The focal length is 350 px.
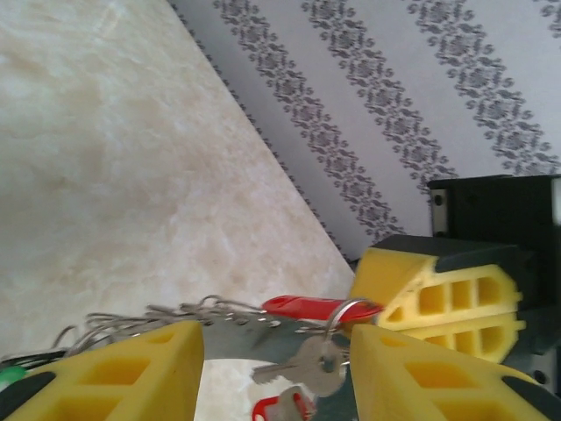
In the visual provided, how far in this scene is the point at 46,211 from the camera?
287 millimetres

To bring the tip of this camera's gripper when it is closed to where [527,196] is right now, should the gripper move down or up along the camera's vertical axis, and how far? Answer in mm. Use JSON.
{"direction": "up", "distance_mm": 41}

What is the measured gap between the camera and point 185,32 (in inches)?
23.77

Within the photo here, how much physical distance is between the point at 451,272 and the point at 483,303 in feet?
0.067

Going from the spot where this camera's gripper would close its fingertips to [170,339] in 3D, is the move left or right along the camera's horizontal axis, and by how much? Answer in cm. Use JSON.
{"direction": "left", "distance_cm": 2.5}

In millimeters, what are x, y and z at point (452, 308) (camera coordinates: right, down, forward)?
(66, 35, 128)

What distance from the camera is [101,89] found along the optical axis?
39.5 centimetres

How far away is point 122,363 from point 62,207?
0.904 ft

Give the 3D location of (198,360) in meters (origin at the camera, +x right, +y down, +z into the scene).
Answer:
(-0.020, 0.038, 0.090)

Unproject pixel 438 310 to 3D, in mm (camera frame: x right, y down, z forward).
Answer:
(60, 36, 126)

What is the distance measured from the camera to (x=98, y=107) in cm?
38.1

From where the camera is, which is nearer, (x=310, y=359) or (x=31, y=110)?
(x=310, y=359)

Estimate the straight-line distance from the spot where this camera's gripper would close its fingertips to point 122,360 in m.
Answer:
0.040

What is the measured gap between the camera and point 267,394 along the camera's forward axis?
1.223 feet

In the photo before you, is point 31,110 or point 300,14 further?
point 300,14

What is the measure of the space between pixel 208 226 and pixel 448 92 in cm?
45.0

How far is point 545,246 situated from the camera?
13.6cm

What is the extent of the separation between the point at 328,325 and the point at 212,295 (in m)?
0.279

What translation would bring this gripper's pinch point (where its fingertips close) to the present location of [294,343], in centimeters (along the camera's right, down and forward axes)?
(0.6, 1.2, 3.0)

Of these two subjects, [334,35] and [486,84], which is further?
[334,35]

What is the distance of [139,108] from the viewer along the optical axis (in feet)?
1.409

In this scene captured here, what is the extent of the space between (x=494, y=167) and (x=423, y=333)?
0.568 meters

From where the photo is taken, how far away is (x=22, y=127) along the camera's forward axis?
0.995 feet

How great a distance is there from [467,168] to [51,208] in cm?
61.2

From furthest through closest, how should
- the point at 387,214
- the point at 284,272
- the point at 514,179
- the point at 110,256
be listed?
the point at 387,214 → the point at 284,272 → the point at 110,256 → the point at 514,179

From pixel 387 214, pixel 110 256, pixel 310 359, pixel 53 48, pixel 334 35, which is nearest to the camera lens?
pixel 310 359

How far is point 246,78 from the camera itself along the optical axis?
68.9 centimetres
